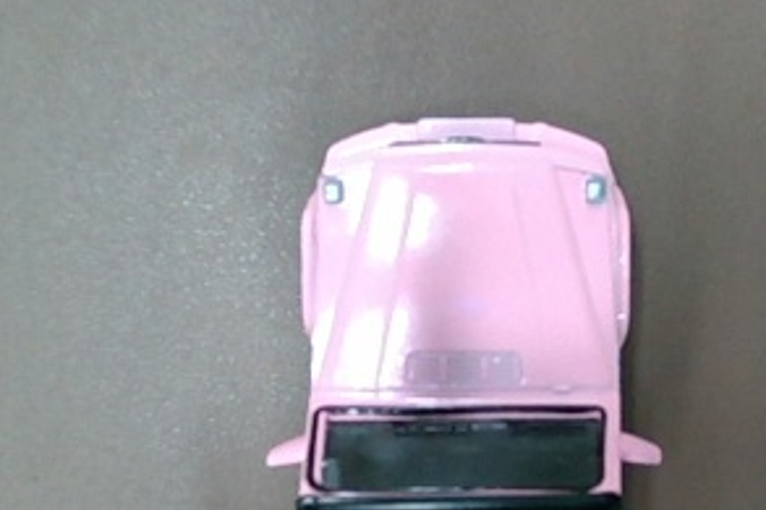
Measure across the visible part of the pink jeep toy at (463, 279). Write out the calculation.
Physical span: about 5.7 cm
Opposite edges: (462, 118), (465, 490)
Apparent span = sqrt((465 - 462)^2 + (490 - 118)^2) = 372 px
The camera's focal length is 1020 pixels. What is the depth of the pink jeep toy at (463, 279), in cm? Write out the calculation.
Depth = focal length * physical span / apparent span = 1020 * 5.7 / 372 = 15.6 cm
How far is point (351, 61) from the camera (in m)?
0.176
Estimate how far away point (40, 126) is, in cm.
17.3
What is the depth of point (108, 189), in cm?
17.4
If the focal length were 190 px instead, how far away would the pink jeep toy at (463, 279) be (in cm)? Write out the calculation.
Depth = focal length * physical span / apparent span = 190 * 5.7 / 372 = 2.9 cm
